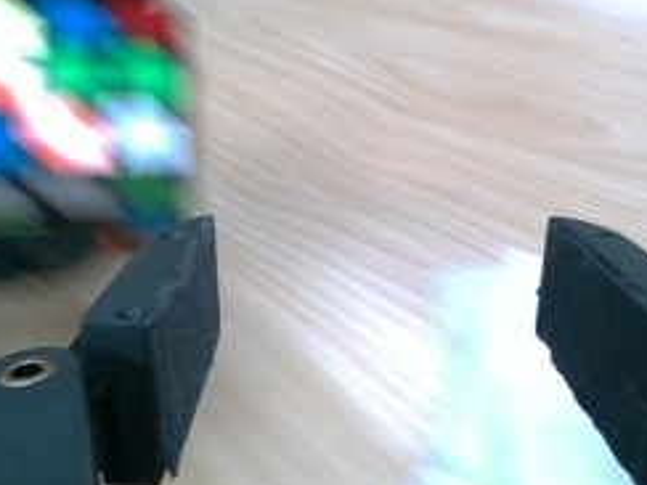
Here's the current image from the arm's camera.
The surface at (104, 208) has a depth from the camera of 7 inches.
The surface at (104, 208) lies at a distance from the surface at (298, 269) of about 4 inches.
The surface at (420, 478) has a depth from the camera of 7 inches.
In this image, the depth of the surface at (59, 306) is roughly 11 inches.
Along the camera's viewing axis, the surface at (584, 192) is 9 inches out.
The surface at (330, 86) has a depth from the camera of 13 inches.
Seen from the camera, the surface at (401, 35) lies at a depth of 14 inches.
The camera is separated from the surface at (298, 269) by 10 inches.
